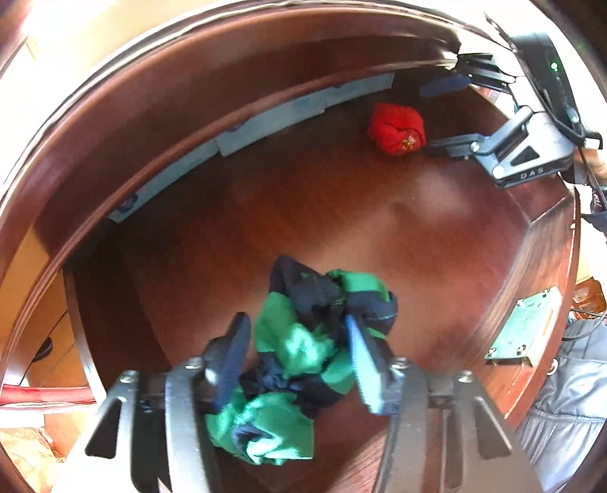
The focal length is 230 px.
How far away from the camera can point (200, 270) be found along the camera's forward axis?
0.663 feet

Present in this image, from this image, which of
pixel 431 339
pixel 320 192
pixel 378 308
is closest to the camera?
pixel 378 308

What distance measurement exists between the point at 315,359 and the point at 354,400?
0.09 m

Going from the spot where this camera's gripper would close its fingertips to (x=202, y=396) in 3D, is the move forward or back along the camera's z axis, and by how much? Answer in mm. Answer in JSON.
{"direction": "back", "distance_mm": 68}

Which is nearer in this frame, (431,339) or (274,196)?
(431,339)

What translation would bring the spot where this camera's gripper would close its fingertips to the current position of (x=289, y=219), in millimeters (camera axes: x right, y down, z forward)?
(-7, -73, 87)

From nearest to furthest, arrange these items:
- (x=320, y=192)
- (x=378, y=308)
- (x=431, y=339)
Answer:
1. (x=378, y=308)
2. (x=431, y=339)
3. (x=320, y=192)

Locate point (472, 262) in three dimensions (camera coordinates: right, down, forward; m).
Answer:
(0.187, 0.002, 0.196)

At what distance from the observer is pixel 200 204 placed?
0.23m

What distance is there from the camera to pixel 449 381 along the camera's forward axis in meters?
0.06

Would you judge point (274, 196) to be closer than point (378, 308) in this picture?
No

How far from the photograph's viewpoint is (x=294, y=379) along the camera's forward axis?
0.12m

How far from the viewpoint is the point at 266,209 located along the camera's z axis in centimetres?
22.3

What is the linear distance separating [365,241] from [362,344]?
132 millimetres

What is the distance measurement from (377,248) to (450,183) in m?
0.15

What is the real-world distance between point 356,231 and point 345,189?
5.0 centimetres

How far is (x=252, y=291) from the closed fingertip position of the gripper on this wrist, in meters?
0.07

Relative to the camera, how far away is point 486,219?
215 millimetres

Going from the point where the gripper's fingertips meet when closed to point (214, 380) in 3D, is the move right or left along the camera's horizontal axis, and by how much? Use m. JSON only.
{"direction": "left", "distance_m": 0.028}

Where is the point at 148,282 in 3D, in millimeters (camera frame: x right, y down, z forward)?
(-149, 22, 198)

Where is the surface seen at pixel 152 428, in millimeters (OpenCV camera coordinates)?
(-48, 56, 51)

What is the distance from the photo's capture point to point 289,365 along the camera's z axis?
0.12 m

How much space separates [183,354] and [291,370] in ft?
0.38

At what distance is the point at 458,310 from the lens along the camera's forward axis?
0.593 ft

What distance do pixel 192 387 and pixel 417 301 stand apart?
0.621ft

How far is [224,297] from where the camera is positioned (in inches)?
7.61

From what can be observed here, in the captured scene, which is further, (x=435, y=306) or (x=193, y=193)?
(x=193, y=193)
